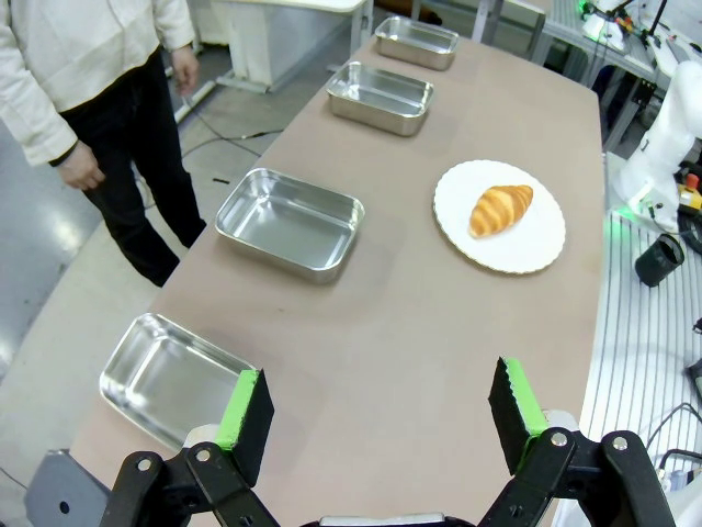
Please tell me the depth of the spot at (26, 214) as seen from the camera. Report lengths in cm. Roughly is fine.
164 cm
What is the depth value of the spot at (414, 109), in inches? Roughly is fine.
29 in
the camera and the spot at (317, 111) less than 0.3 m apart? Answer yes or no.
no
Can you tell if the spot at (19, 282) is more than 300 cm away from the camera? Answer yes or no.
no
